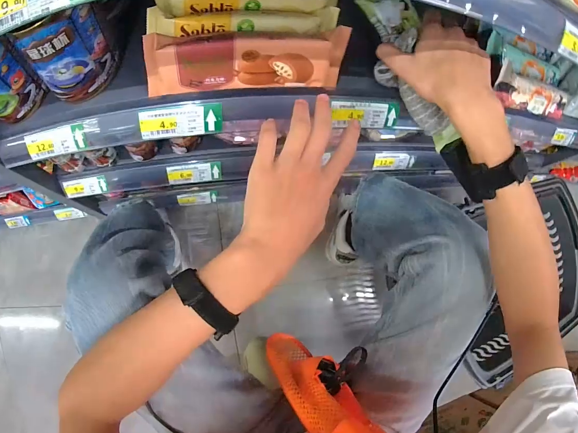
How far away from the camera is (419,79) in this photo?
267 mm

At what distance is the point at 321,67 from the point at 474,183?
19.5 centimetres

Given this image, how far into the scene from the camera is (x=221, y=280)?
0.839ft

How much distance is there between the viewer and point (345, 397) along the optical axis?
16.08 inches

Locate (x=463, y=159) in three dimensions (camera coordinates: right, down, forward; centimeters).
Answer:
(17.1, -5.8, 27.9)

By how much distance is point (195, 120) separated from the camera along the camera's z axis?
13.37 inches

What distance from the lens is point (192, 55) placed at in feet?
0.89

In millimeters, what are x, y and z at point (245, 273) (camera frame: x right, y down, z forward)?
(-36, 47, 261)

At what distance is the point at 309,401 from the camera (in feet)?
1.21

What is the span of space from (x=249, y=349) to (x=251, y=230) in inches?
21.94

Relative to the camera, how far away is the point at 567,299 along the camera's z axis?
1.891 ft

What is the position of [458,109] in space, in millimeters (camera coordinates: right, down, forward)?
(144, -94, 237)

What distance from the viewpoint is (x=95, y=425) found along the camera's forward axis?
0.678 ft

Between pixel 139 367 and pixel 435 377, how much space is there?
0.35 metres

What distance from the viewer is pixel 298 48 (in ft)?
0.93
